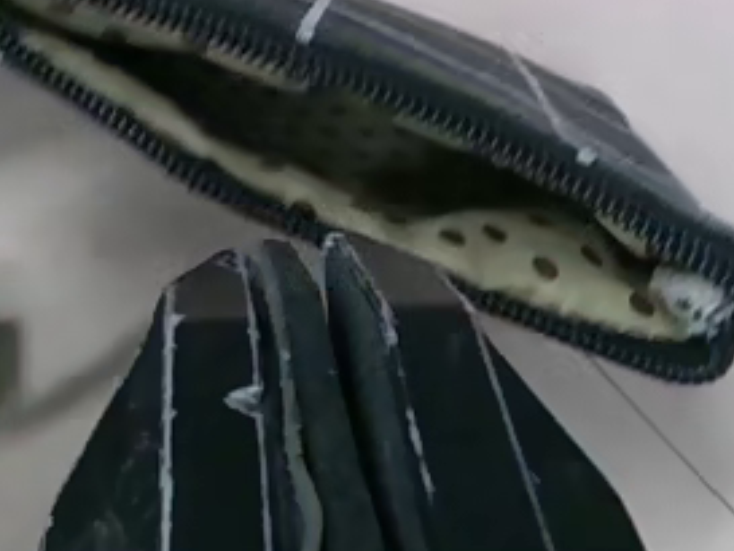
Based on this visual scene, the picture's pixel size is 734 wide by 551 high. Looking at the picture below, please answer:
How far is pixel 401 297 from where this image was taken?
0.080 metres

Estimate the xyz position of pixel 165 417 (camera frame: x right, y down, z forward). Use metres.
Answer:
(-0.013, 0.009, 0.068)

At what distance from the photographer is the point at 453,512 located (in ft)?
0.214

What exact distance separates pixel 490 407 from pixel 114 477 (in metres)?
0.025

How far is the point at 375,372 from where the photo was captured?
0.240ft

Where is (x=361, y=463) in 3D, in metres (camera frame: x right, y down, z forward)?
(-0.001, 0.012, 0.070)

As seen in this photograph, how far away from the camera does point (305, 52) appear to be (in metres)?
0.132

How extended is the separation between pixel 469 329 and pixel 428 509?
0.66 inches

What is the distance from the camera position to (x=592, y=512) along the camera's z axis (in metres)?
0.068

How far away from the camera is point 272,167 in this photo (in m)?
0.156

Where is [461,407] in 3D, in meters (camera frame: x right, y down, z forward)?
(0.006, 0.008, 0.072)

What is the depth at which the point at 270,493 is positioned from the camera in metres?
0.064

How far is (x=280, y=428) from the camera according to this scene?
0.069 metres

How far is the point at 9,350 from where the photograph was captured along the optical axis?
0.655 feet
